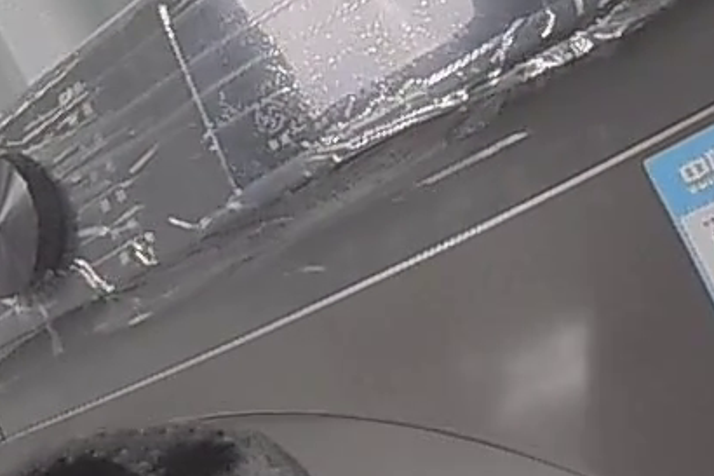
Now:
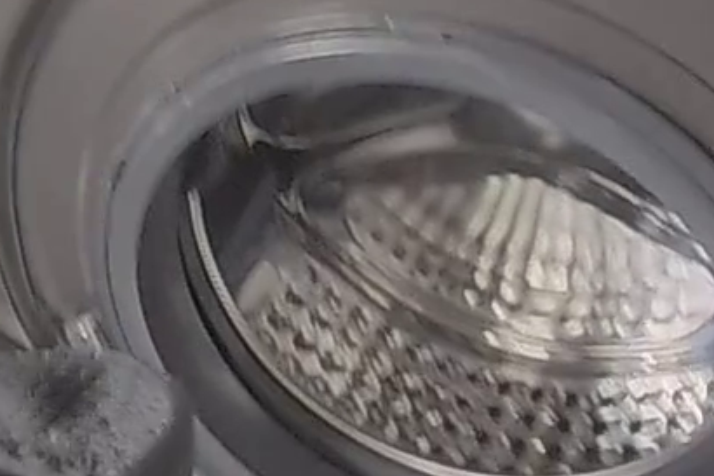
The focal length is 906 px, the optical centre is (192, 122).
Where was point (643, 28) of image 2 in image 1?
out of view
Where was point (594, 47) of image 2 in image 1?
out of view
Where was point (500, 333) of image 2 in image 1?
out of view
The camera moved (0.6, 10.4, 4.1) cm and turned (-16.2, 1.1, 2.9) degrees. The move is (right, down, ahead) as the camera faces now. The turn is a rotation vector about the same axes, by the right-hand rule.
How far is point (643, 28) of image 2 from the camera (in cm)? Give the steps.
In image 1: out of view, so can't triangulate
Depth by eye ≈ 27.0 cm
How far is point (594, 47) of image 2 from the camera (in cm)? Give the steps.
In image 1: out of view, so can't triangulate
Depth by eye ≈ 28.3 cm
